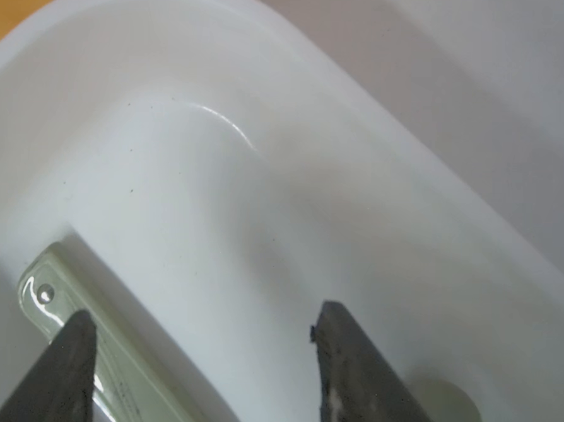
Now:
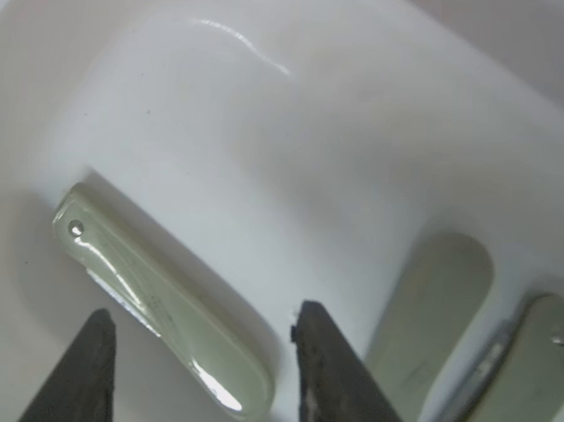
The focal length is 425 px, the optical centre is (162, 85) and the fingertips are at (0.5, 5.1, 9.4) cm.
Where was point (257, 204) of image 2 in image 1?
[241, 297]
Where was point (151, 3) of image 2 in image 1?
[153, 77]
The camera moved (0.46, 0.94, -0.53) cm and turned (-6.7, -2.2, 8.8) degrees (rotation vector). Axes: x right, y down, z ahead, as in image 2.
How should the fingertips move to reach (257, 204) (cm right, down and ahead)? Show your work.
Same point in image 1: (241, 297)
Lens distortion: small, but non-square pixels can throw off triangulation
Estimated depth ≈ 16.0 cm
Right of the camera ≈ 3.6 cm
Down from the camera ≈ 4.2 cm
Offset = (right, down, depth) - fingertips = (3.6, 4.2, 16.0) - (0.5, 5.1, 9.4) = (3.1, -0.9, 6.6) cm
Is that point where the fingertips would close? no
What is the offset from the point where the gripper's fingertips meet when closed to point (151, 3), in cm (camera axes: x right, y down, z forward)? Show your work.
Same point in image 1: (153, 77)
Lens distortion: small, but non-square pixels can throw off triangulation
Estimated depth ≈ 16.4 cm
Right of the camera ≈ -0.4 cm
Down from the camera ≈ -3.0 cm
Offset = (right, down, depth) - fingertips = (-0.4, -3.0, 16.4) - (0.5, 5.1, 9.4) = (-0.9, -8.1, 7.0) cm
Is that point where the fingertips would close? no
